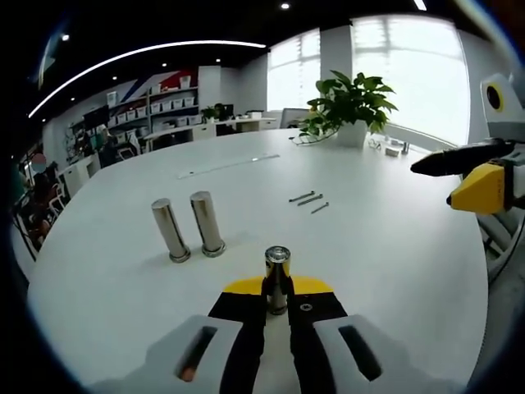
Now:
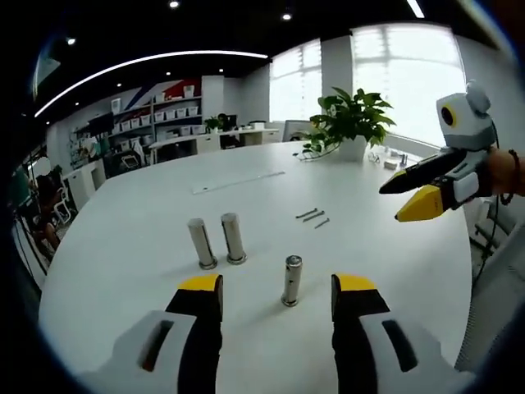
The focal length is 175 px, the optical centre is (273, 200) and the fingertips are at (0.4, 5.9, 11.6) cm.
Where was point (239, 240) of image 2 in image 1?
[215, 228]
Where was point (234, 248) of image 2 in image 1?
[209, 237]
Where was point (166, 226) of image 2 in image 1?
[144, 214]
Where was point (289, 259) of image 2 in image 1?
[270, 252]
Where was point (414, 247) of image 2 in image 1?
[423, 240]
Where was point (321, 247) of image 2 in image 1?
[318, 234]
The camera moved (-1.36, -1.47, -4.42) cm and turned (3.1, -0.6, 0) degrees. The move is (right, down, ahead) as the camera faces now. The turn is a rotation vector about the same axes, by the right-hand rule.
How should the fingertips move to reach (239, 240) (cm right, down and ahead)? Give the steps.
In image 1: (215, 228)
Lens distortion: small
Corrected for the turn = (215, 228) rotated by (-3.1, 0.6, 0) degrees = (216, 238)
Disparity in x = 216 − 239 = -23 px
Pixels from centre = 216 − 273 = -57 px
Depth = (focal length × move right − pixels from centre × move ahead) / disparity = (175 × (-1.36) − (-57) × (-4.42)) / (-23) = (-238 − 251.94) / (-23) = -489.94 / (-23) = 21.3 cm
Right of the camera ≈ -4.3 cm
Down from the camera ≈ 5.1 cm
From the fingertips = (right, down, depth) − fingertips = (-4.3, 5.1, 21.3) − (0.4, 5.9, 11.6) = (-4.7, -0.8, 9.7) cm
Between the fingers? no
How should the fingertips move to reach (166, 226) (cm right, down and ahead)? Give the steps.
In image 1: (144, 214)
Lens distortion: too large to triangulate
Depth by eye ≈ 27.9 cm
Right of the camera ≈ -19.9 cm
Down from the camera ≈ 4.9 cm
From the fingertips = (right, down, depth) − fingertips = (-19.9, 4.9, 27.9) − (0.4, 5.9, 11.6) = (-20.3, -1.0, 16.3) cm
Between the fingers? no
